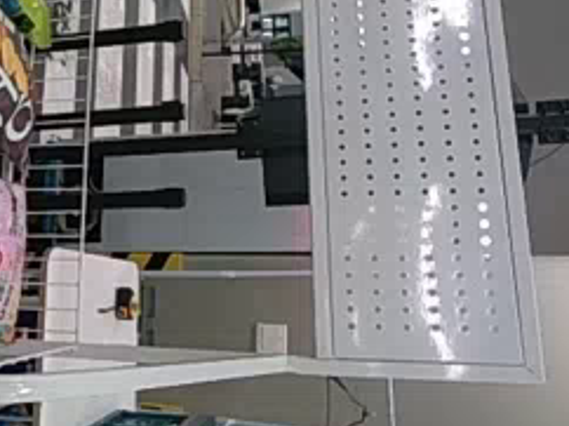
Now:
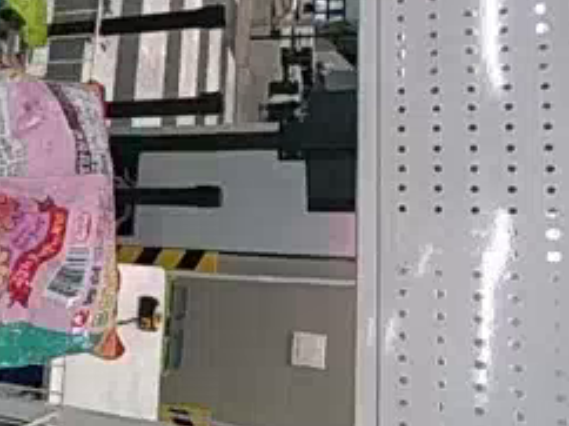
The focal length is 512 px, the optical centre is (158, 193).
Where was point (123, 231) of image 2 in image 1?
[91, 238]
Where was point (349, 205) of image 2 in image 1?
[302, 198]
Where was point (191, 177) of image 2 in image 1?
[154, 180]
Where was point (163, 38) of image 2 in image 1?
[119, 54]
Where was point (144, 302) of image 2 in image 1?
[121, 292]
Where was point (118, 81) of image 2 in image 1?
[78, 93]
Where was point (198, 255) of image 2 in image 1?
[164, 256]
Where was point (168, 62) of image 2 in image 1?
[124, 76]
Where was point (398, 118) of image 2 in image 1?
[336, 95]
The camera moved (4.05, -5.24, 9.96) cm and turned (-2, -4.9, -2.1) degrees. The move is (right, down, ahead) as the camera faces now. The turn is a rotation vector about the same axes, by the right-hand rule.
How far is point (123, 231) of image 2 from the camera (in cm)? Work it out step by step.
Match in image 1: (91, 238)
Lens distortion: small
With the camera's turn undone = (91, 238) rotated by (2, 4.9, 2.1) degrees = (134, 218)
Shift in y = 218 - 231 = -13 px
Pixels from centre = 218 - 193 = 25 px
Depth = (focal length * move down - pixels from centre * move ahead) / shift = (512 * (-5.24) - 25 * 9.96) / (-13) = (-2682.88 - 249) / (-13) = -2931.88 / (-13) = 225.5 cm
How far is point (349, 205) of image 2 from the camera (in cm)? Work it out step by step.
Match in image 1: (302, 198)
Lens distortion: small
With the camera's turn undone = (302, 198) rotated by (2, 4.9, 2.1) degrees = (351, 186)
Shift in y = 186 - 205 = -19 px
Pixels from centre = 186 - 193 = -7 px
Depth = (focal length * move down - pixels from centre * move ahead) / shift = (512 * (-5.24) - (-7) * 9.96) / (-19) = (-2682.88 - (-69.72)) / (-19) = -2613.16 / (-19) = 137.5 cm
